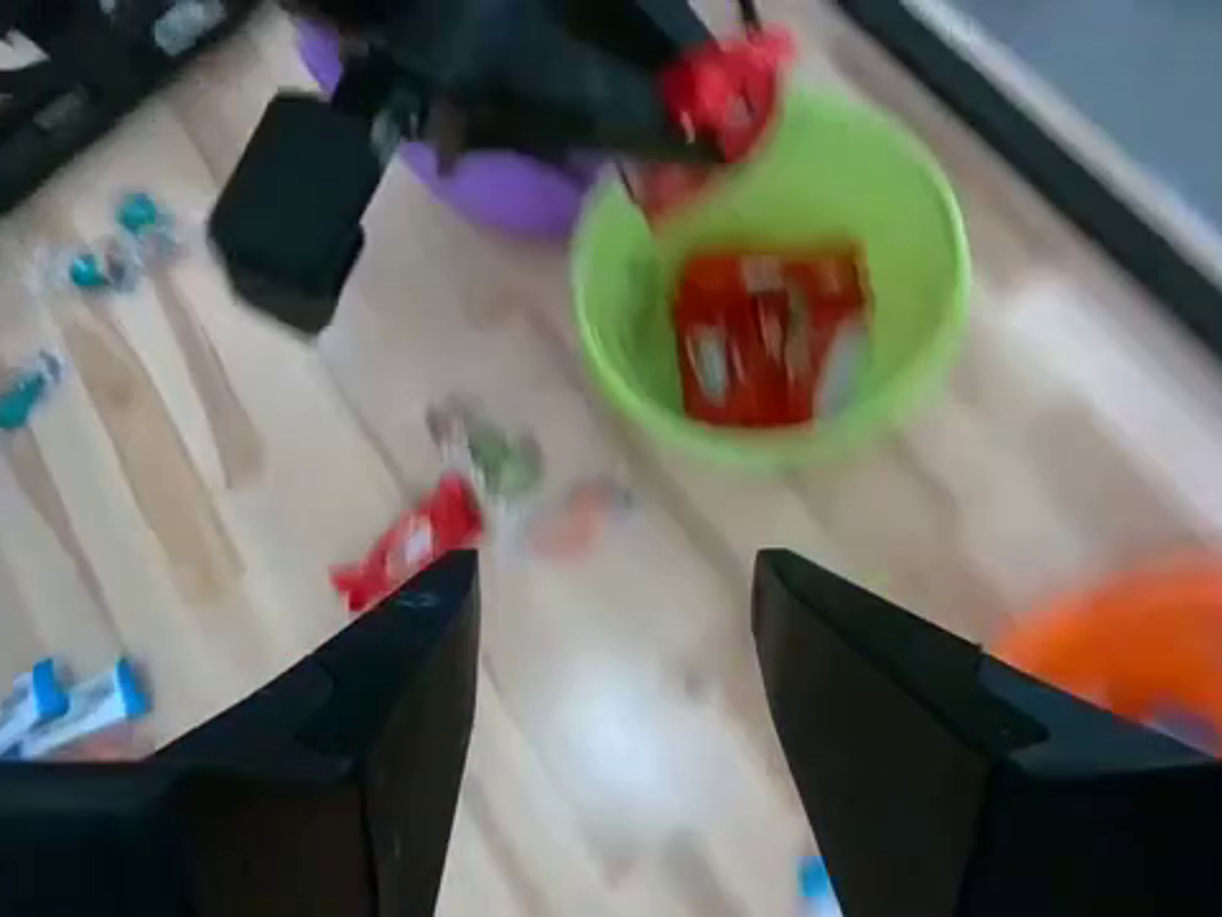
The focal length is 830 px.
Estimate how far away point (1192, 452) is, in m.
0.365
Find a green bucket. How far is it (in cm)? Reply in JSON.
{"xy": [843, 179], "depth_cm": 34.8}
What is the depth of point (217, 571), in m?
0.468
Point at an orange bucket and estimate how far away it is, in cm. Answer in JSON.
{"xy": [1215, 648], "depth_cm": 28.5}
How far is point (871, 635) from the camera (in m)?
0.081
